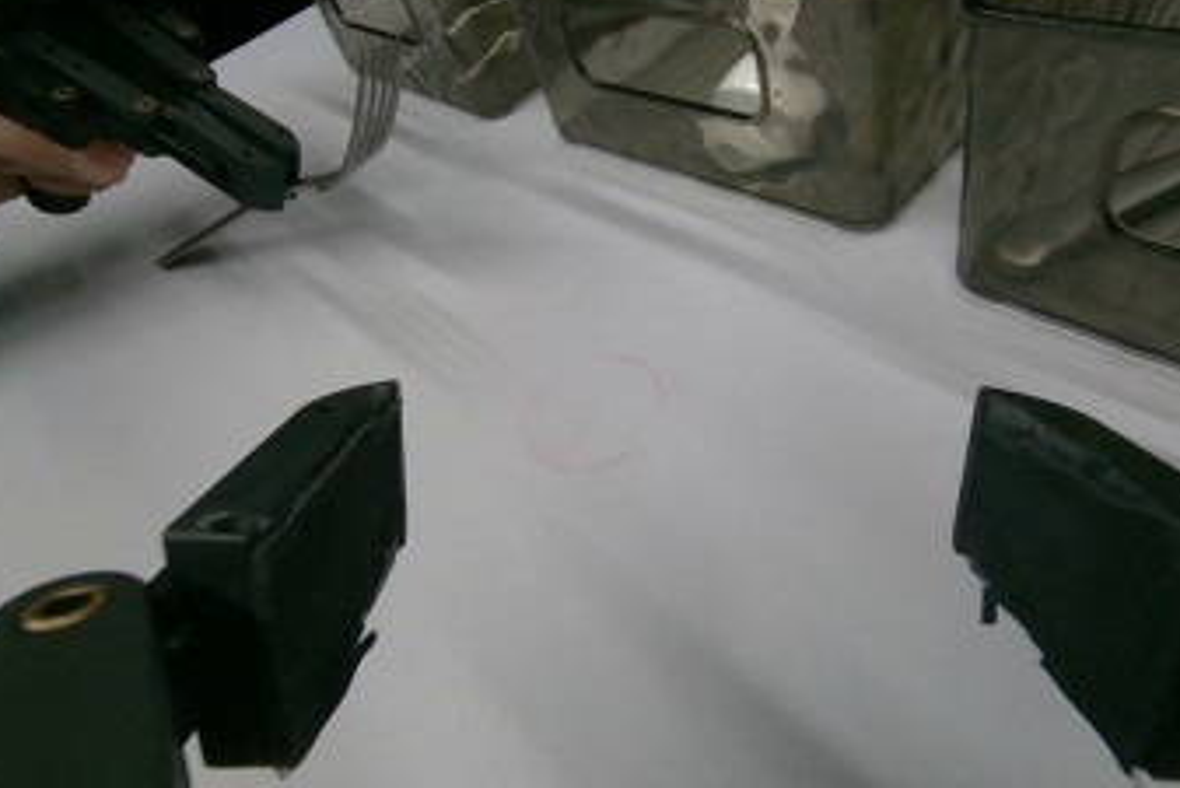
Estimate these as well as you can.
- Grasp planning: width of the faint red circle?
(a) 0.037 metres
(b) 0.078 metres
(c) 0.336 metres
(d) 0.161 metres
- (a)
- How distant is the faint red circle at pixel (x=600, y=411) from the fork at pixel (x=362, y=113)?
(a) 0.615 metres
(b) 0.393 metres
(c) 0.964 metres
(d) 0.251 metres
- (d)
- Work out how far the fork is from the camera's viewpoint.
(a) 0.225 metres
(b) 0.133 metres
(c) 0.379 metres
- (c)
